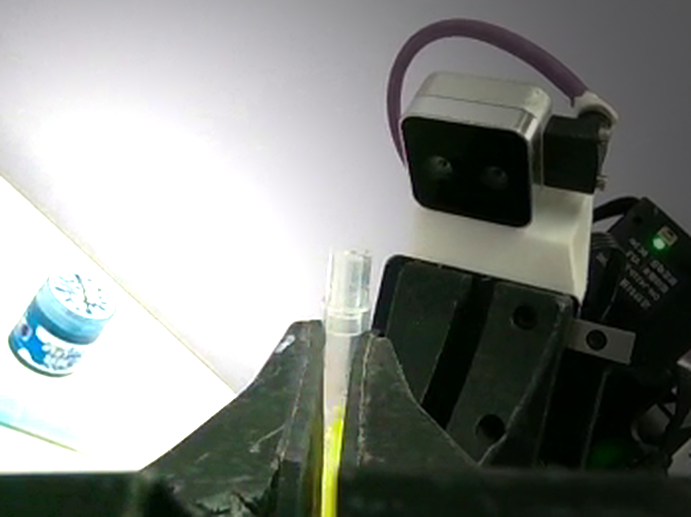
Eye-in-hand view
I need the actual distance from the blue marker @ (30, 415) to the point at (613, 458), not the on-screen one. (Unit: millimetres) Around 440 mm.
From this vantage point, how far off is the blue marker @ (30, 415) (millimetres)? Around 592 mm.
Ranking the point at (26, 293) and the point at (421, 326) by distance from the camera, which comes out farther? The point at (26, 293).
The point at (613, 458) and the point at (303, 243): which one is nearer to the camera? The point at (613, 458).
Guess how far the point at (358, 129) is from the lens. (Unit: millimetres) Around 769 mm.
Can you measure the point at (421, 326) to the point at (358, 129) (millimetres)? Around 561 mm.
